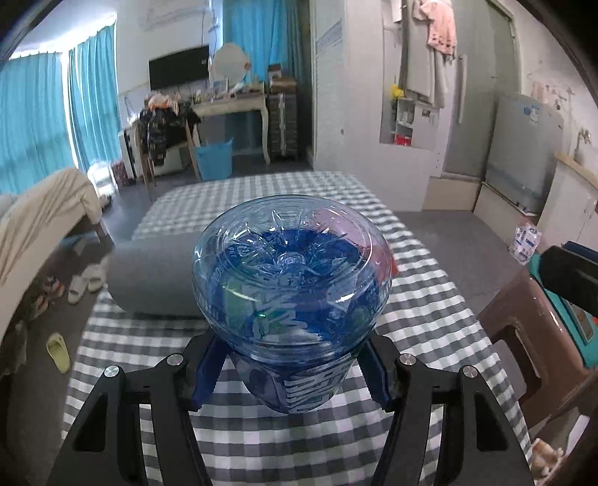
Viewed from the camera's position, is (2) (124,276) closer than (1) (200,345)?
No

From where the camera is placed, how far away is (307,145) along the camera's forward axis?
2140mm

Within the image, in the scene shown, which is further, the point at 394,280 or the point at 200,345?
the point at 394,280

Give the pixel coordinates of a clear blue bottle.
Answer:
[292,284]

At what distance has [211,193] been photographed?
0.379 metres

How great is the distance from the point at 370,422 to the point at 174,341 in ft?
0.525

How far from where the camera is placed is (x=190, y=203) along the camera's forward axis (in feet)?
1.161

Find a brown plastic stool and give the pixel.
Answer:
[523, 337]

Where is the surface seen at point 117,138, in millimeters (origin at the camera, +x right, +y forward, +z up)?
(-2293, 2082, 1558)

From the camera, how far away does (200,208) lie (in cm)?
33.8

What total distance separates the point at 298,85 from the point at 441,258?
211.3cm

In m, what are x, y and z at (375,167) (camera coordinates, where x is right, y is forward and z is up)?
(0.466, 1.141, 0.489)

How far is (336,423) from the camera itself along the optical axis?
0.379 ft

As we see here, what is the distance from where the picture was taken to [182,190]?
15.96 inches

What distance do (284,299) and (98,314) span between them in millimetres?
241

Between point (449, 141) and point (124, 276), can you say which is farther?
point (449, 141)

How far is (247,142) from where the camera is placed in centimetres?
230.3

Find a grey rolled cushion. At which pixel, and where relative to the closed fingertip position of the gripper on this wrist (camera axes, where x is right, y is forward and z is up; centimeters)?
[150,277], offset (-10.3, 1.5, 1.9)

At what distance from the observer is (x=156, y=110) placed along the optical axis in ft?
3.711

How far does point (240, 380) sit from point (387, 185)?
4.363 feet
